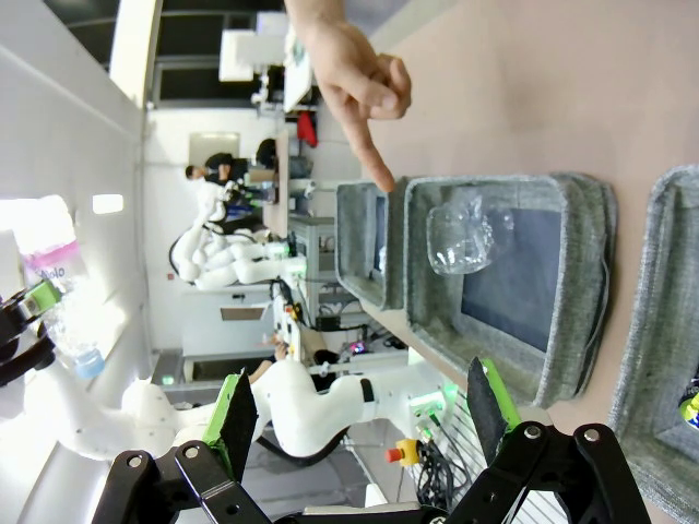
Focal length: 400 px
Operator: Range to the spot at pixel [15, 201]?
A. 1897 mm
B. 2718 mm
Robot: A
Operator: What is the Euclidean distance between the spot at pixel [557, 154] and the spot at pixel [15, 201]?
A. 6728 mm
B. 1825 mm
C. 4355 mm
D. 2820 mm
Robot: D
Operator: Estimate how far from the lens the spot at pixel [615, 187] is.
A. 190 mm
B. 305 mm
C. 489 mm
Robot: B
